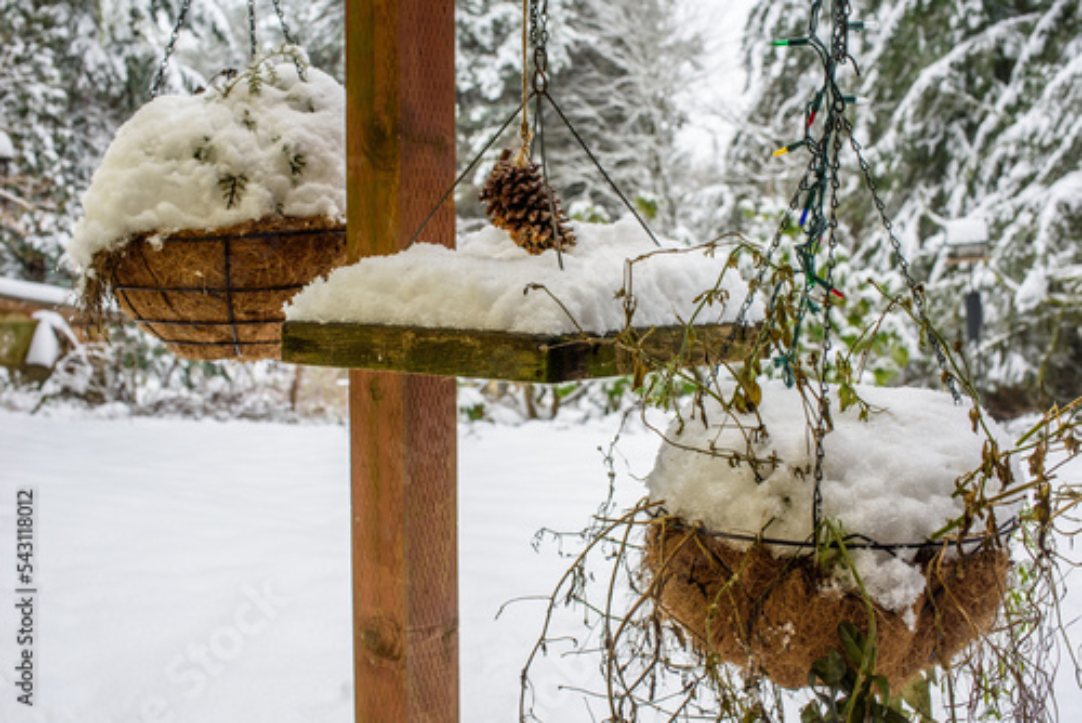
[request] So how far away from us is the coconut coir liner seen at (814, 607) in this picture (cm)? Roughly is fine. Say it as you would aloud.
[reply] one hundred one centimetres
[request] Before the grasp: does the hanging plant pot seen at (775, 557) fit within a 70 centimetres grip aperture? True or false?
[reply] true
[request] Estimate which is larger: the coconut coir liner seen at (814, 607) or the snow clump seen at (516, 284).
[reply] the snow clump
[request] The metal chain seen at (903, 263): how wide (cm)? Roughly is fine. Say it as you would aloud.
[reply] one centimetre
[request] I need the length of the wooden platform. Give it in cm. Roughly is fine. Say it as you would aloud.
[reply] forty-one centimetres
